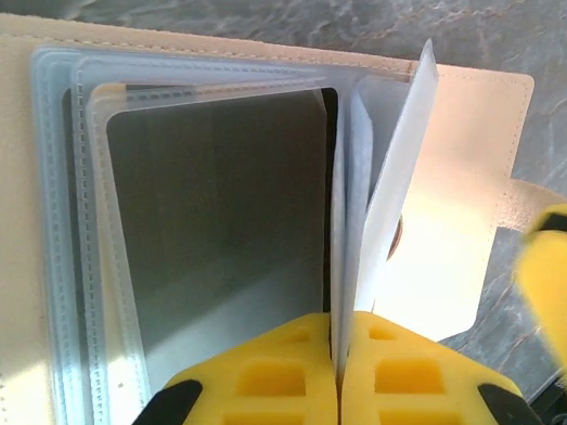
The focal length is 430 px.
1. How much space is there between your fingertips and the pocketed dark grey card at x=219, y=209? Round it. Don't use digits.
Four centimetres.
